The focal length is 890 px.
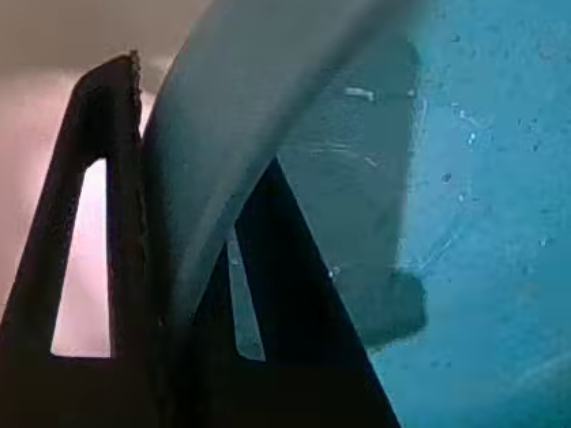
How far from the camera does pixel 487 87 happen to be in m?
0.163

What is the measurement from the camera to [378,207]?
0.169m

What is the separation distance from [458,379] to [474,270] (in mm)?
21

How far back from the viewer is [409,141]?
6.47 inches

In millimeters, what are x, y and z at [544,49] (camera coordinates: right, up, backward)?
(42, 28, -161)

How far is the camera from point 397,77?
0.158 metres

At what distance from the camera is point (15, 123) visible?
0.324 meters

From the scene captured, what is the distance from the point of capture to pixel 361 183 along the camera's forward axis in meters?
0.166

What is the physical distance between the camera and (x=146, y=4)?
13.91 inches

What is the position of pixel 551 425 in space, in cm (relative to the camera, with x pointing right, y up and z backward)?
(4.5, -3.7, -17.9)

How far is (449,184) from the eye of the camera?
17.0 cm

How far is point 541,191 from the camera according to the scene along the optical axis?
174mm

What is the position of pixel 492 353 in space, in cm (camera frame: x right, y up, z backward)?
(3.7, -2.5, -18.2)
